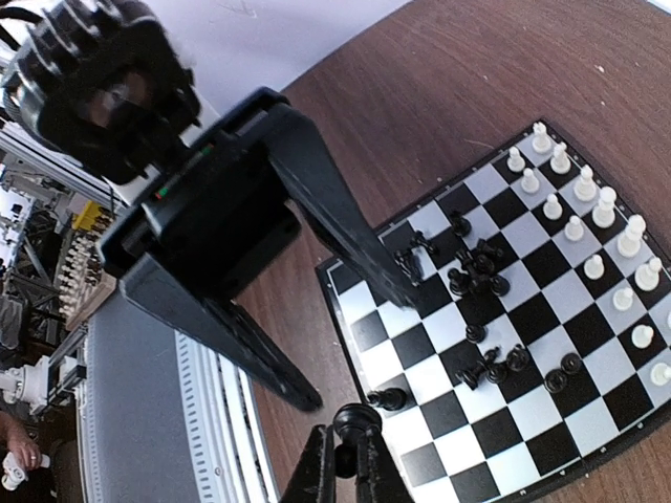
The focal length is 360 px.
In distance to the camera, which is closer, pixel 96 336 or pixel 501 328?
pixel 501 328

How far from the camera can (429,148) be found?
0.37 metres

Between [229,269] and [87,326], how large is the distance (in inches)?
30.65

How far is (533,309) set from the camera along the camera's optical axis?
0.794ft

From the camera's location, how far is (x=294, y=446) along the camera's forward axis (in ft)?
1.04

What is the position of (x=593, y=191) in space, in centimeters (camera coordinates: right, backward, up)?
(20.7, -23.9, 4.7)

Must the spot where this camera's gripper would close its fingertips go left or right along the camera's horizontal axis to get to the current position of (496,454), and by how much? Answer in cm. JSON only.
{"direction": "right", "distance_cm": 11.2}

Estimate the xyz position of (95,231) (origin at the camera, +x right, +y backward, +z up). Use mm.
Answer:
(-624, -759, 45)

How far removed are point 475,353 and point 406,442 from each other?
0.09 meters

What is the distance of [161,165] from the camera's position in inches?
5.29

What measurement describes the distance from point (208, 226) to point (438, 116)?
13.08 inches

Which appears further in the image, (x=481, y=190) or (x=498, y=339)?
(x=481, y=190)

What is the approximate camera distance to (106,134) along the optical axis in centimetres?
7.8

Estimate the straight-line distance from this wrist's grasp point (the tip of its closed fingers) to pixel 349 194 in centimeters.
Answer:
8.0

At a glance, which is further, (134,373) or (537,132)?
(134,373)

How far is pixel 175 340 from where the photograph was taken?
477 millimetres

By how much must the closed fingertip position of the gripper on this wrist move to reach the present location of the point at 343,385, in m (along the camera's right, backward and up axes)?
(0.001, -0.228, -0.074)

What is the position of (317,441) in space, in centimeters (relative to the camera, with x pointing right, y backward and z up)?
(-0.6, -8.0, -4.8)

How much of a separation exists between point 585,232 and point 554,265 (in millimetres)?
39

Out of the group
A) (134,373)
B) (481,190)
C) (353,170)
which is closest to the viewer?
(481,190)

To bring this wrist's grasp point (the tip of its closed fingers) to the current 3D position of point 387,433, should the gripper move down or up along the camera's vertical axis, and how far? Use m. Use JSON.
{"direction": "down", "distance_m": 0.096}

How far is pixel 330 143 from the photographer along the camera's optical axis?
461 millimetres

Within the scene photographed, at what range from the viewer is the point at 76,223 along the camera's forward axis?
82.2cm

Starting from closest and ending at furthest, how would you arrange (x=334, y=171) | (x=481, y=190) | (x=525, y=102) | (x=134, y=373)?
(x=334, y=171)
(x=481, y=190)
(x=525, y=102)
(x=134, y=373)

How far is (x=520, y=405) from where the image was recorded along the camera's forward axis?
220 mm

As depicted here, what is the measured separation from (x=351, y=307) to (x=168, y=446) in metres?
0.34

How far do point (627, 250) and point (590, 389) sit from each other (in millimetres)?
106
